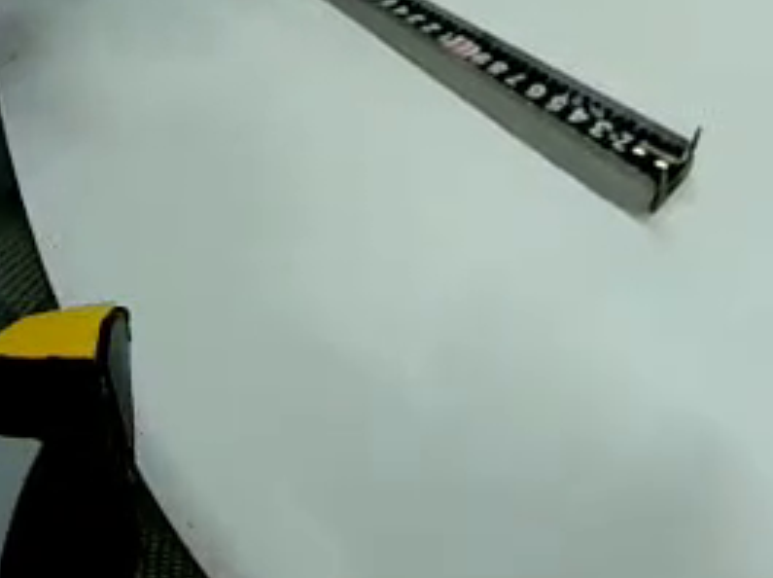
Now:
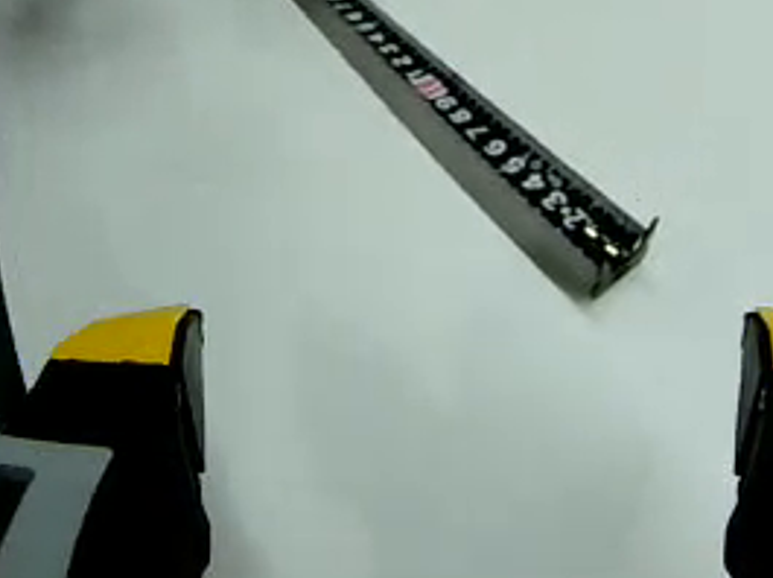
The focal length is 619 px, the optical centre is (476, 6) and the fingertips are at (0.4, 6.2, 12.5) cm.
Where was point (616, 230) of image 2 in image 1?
[664, 146]
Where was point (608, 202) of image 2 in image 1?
[651, 123]
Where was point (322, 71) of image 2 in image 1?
[350, 50]
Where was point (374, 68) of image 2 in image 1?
[404, 39]
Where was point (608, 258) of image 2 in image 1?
[661, 171]
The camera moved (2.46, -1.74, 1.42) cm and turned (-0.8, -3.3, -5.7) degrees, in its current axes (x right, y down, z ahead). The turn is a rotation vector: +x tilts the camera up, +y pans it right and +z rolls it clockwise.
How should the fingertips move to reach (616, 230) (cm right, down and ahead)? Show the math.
In image 1: (664, 146)
Lens distortion: noticeable, but triangulation still works here
With the camera's turn undone = (664, 146) rotated by (0.8, 3.3, 5.7) degrees = (688, 160)
Shift in x = 688 - 616 = 72 px
Pixels from centre = 688 - 476 = 212 px
Depth = (focal length × move right - pixels from centre × move ahead) / shift = (619 × 2.46 - 212 × 1.42) / 72 = (1522.74 - 301.04) / 72 = 1221.7 / 72 = 17.0 cm
Right of the camera ≈ 4.1 cm
Down from the camera ≈ 6.5 cm
Offset = (right, down, depth) - fingertips = (4.1, 6.5, 17.0) - (0.4, 6.2, 12.5) = (3.7, 0.3, 4.5) cm
Would the fingertips close on that exact spot? no
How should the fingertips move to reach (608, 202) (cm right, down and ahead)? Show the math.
In image 1: (651, 123)
Lens distortion: small
With the camera's turn undone = (651, 123) rotated by (0.8, 3.3, 5.7) degrees = (677, 135)
Shift in x = 677 - 608 = 69 px
Pixels from centre = 677 - 476 = 201 px
Depth = (focal length × move right - pixels from centre × move ahead) / shift = (619 × 2.46 - 201 × 1.42) / 69 = (1522.74 - 285.42) / 69 = 1237.32 / 69 = 17.9 cm
Right of the camera ≈ 4.0 cm
Down from the camera ≈ 6.0 cm
Offset = (right, down, depth) - fingertips = (4.0, 6.0, 17.9) - (0.4, 6.2, 12.5) = (3.6, -0.2, 5.4) cm
Would the fingertips close on that exact spot? no
